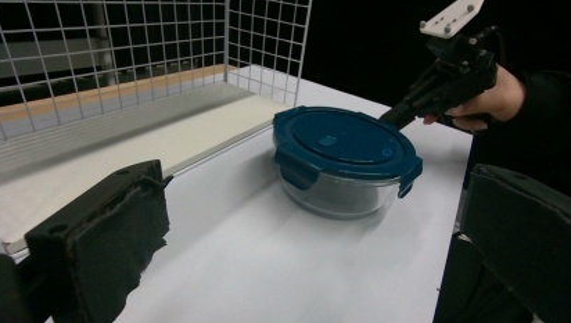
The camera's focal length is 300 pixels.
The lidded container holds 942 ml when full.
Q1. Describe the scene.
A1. A clear container with a blue lid sits on a white surface, with a white wire grid behind it to the left. Dark gripper jaws show at the left and right edges. A person's hand holds a black device at the upper right, against a dark background.

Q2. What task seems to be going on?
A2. Handling a lidded food container with grippers

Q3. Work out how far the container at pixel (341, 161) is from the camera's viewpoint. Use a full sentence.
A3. The camera's distance to the container at pixel (341, 161) comes out to 29.1 cm.

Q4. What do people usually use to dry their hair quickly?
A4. A hair dryer

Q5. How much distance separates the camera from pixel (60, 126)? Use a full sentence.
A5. The estimated depth of pixel (60, 126) from the camera is 35.0 cm.

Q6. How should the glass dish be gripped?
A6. Firmly but gently, around its sides

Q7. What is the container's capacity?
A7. 942 ml

